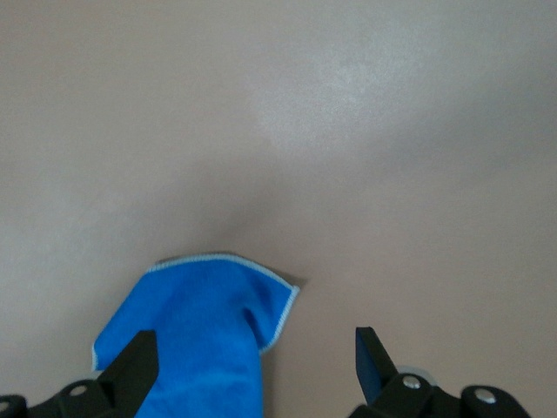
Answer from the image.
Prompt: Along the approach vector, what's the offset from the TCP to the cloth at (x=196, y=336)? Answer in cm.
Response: around 17.2cm

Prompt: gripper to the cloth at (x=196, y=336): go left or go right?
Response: left

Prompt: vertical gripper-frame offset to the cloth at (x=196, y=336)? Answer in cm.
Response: 9.0cm down

